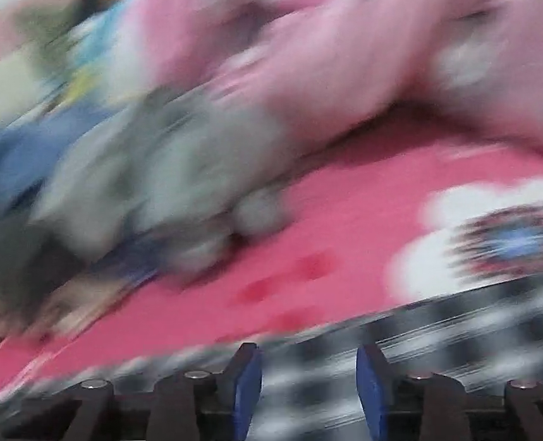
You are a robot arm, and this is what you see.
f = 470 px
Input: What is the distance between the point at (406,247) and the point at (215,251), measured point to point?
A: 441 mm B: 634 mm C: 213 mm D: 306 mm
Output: C
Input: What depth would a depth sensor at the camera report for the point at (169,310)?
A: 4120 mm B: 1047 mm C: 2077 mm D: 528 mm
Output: D
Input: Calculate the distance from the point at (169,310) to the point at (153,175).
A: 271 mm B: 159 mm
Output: B
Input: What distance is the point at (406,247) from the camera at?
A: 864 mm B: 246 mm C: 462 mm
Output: C
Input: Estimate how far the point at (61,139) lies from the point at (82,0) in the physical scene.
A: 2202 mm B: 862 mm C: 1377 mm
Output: B
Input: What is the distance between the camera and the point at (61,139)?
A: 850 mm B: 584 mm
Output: B
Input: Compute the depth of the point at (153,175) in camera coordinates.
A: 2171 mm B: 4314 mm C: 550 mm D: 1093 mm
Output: C
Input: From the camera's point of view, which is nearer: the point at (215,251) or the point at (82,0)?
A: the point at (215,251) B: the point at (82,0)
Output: A
